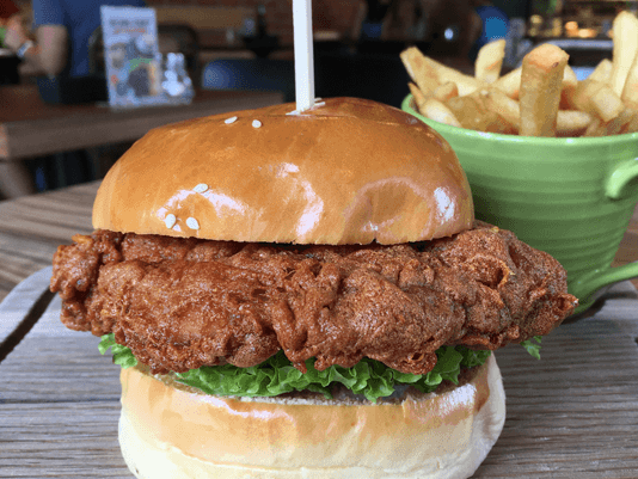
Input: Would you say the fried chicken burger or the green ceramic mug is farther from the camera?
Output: the green ceramic mug
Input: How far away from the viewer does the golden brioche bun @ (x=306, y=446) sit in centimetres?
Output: roughly 24.4 centimeters
